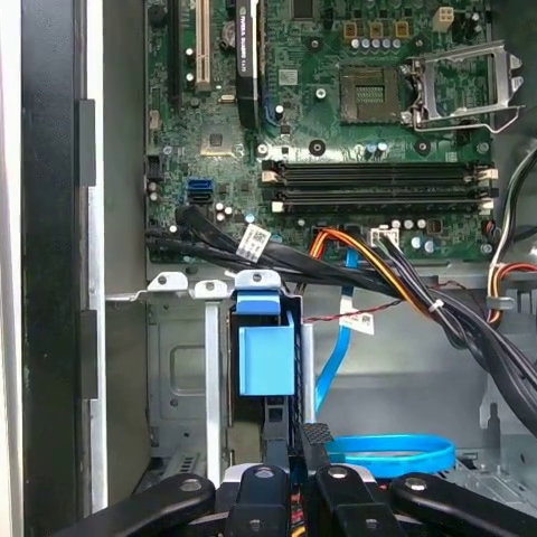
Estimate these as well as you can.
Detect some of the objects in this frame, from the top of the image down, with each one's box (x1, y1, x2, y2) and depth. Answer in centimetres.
1. green motherboard: [147, 0, 492, 262]; 31.2 cm
2. metal CPU socket bracket: [402, 41, 524, 134]; 31.0 cm
3. blue flat cable: [315, 249, 359, 415]; 25.7 cm
4. blue plastic latch: [236, 290, 281, 315]; 16.4 cm
5. blue plastic latch: [238, 312, 295, 396]; 16.8 cm
6. blue plastic latch: [326, 434, 456, 479]; 17.1 cm

